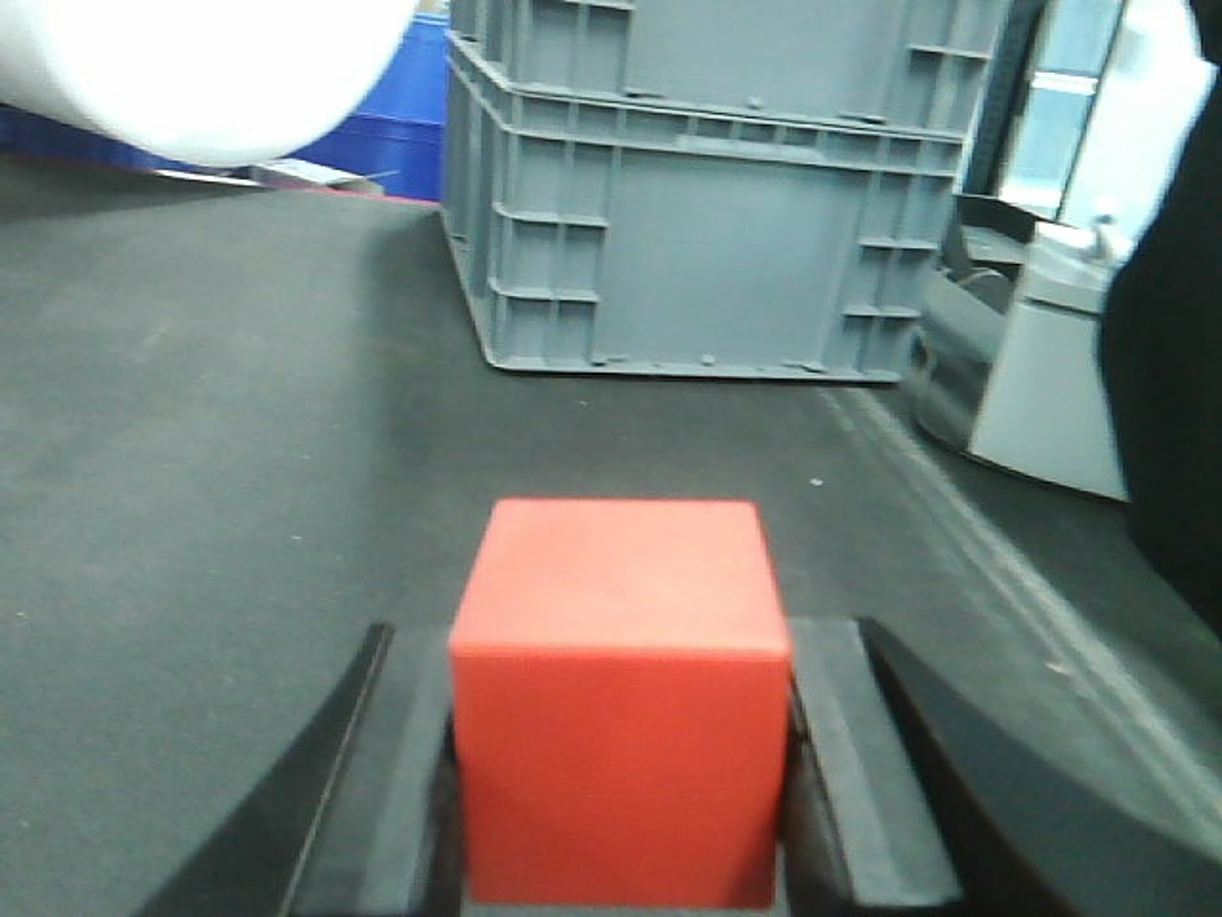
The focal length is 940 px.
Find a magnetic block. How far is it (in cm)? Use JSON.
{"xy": [621, 709], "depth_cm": 8.9}
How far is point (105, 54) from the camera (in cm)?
99.9
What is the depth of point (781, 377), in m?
0.826
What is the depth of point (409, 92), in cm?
147.7
